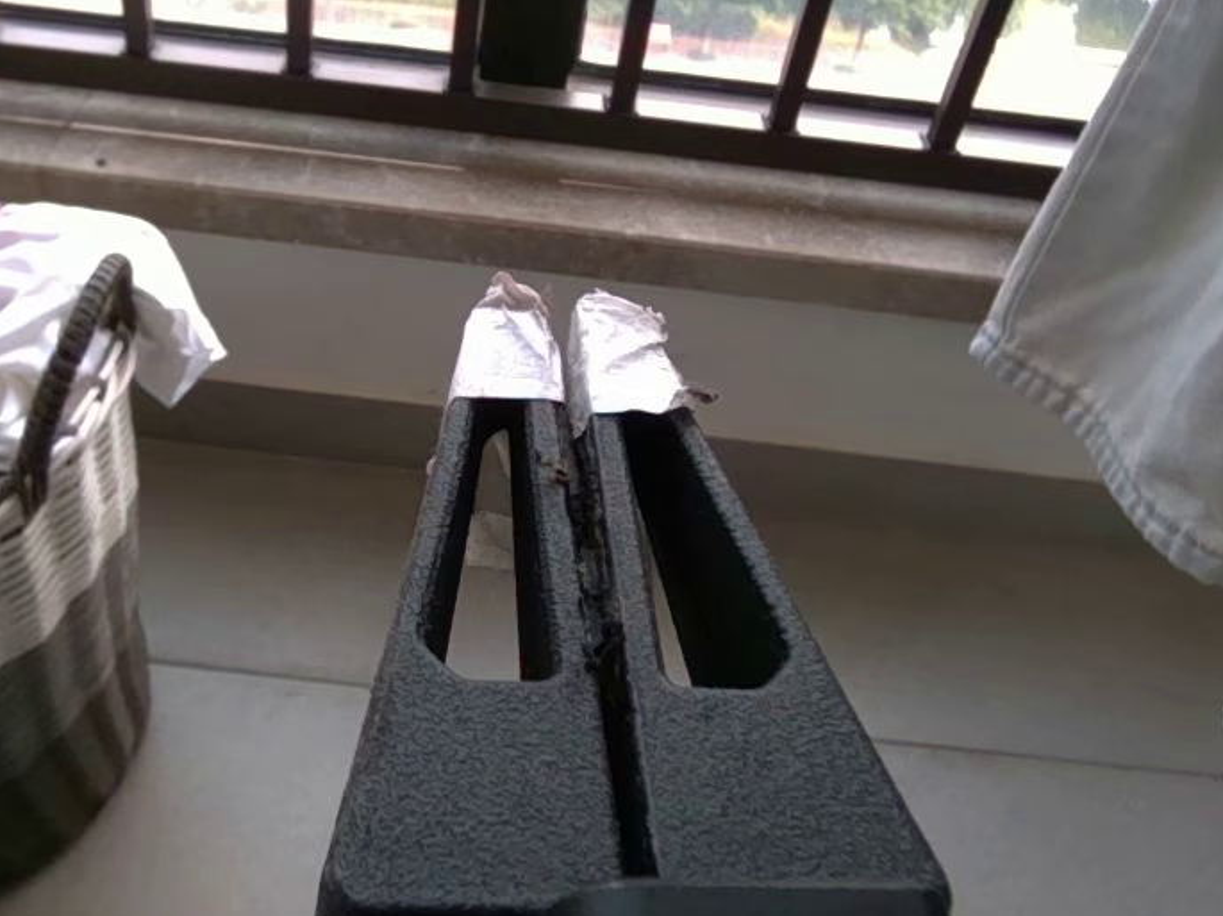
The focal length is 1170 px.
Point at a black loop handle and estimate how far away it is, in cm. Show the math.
Pixel: (86, 311)
Edges: (12, 489), (129, 264)
Apparent size = sqrt((129 - 12)^2 + (489 - 264)^2) = 254 px
Real size: about 13.1 cm
Depth = focal length * real size / apparent size = 1170 * 13.1 / 254 = 60.3 cm
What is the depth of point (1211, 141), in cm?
48.7
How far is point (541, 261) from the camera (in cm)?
90.0
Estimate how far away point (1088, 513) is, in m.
1.033
